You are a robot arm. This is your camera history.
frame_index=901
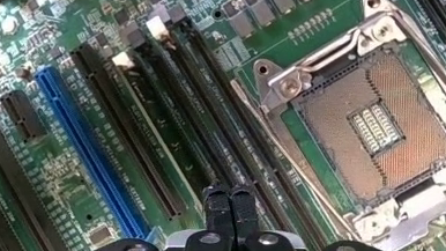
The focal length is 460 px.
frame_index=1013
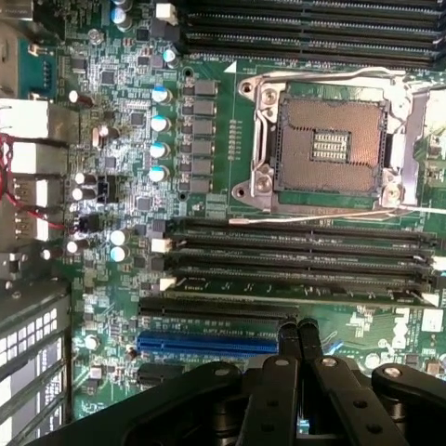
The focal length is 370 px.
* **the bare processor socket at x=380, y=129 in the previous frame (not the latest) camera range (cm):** 19.8
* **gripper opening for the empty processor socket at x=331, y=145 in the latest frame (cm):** 5.6
